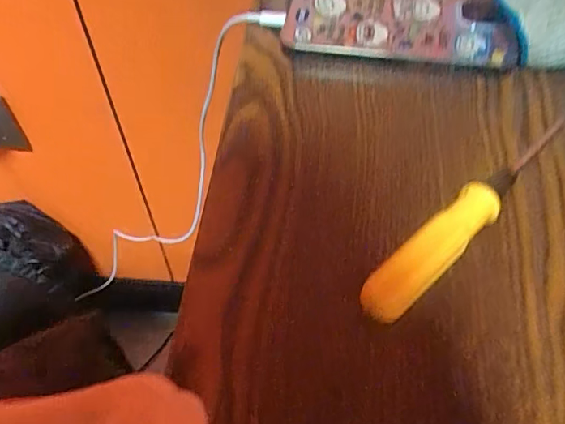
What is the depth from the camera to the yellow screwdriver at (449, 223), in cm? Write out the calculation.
Edges: (562, 119), (367, 315)
Physical span parallel to the image plane ~ 12.8 cm
Span in pixels = sqrt((562 - 367)**2 + (315 - 119)**2) = 276 px
Focal length ~ 510 px
Depth = focal length * physical span / span in pixels = 510 * 12.8 / 276 = 23.7 cm
